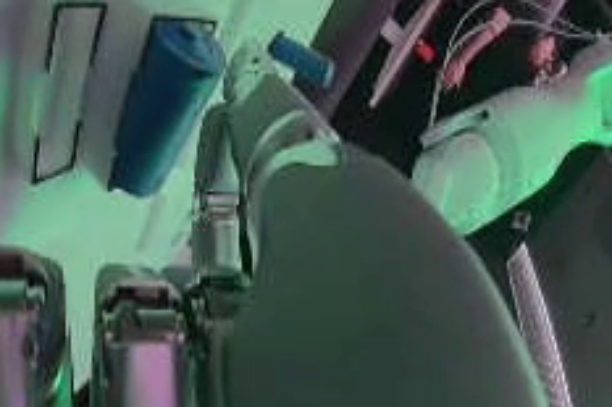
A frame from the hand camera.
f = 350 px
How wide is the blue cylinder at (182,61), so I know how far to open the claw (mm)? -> 27
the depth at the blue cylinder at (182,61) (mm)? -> 113
